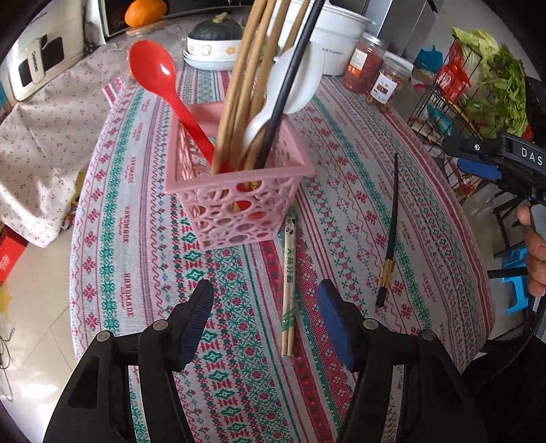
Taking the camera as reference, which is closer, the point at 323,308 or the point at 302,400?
the point at 323,308

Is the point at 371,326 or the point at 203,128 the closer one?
the point at 371,326

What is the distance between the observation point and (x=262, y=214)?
5.86 inches

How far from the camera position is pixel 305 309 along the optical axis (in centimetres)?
17.2

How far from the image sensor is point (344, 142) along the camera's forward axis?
0.896 feet

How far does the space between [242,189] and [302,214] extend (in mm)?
109

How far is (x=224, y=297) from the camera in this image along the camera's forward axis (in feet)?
0.552

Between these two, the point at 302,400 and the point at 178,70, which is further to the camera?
the point at 178,70

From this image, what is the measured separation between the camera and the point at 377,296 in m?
0.182

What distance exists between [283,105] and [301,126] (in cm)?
17.9

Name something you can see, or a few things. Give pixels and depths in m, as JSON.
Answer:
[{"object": "worktop", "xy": [143, 272], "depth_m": 0.165}, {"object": "red spoon", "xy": [163, 81], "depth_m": 0.087}, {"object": "pink basket", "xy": [235, 190], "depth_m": 0.112}, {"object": "white spoon", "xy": [300, 85], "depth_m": 0.101}]

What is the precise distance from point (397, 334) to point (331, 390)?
0.124 meters

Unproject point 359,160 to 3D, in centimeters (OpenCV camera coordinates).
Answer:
(12.9, -9.7, 26.2)

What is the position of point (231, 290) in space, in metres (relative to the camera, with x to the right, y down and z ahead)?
(-0.030, 0.051, 0.172)

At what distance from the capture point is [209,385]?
13.4 cm

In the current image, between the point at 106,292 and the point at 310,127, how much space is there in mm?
325

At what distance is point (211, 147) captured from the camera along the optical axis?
5.12 inches

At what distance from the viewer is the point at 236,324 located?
160mm
